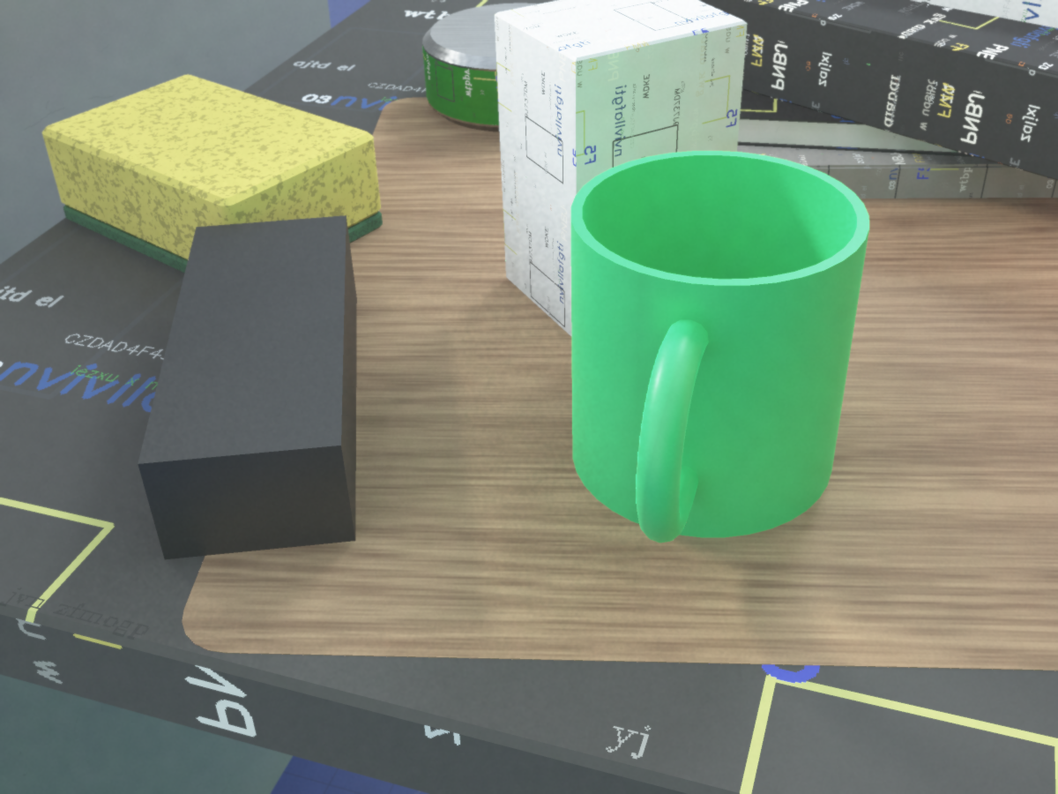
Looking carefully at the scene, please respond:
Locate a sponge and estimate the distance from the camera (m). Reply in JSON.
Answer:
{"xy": [207, 167], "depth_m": 0.427}

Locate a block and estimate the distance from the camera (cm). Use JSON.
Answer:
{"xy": [257, 393], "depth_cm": 32.1}

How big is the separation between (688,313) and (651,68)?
0.361 feet

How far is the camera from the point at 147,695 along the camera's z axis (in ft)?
0.998

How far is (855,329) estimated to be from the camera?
0.400m

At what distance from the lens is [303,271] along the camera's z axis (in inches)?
14.80

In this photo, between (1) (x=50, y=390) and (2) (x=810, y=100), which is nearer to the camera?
(1) (x=50, y=390)

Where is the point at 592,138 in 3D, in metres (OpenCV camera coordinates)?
(0.019, -0.078, 0.358)

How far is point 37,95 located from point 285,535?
435mm

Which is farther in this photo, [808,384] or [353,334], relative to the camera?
[353,334]

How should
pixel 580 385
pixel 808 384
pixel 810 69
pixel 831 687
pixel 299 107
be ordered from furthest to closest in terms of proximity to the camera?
pixel 299 107, pixel 810 69, pixel 580 385, pixel 808 384, pixel 831 687

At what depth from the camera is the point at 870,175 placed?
1.552 ft

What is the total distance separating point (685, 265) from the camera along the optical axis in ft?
1.154

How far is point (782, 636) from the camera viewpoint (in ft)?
0.947

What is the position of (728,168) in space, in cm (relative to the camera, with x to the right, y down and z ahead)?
(5.6, -6.4, 33.3)

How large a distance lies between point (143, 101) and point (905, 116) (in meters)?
0.303

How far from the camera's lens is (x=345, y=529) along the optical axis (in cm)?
31.8

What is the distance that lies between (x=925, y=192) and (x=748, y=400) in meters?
0.228

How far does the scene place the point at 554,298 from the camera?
0.403 meters
